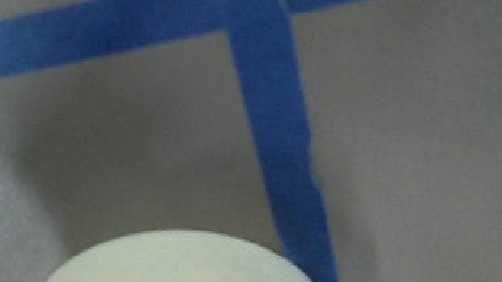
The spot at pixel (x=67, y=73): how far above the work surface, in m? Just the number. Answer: 0.000
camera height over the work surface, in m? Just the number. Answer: 0.103
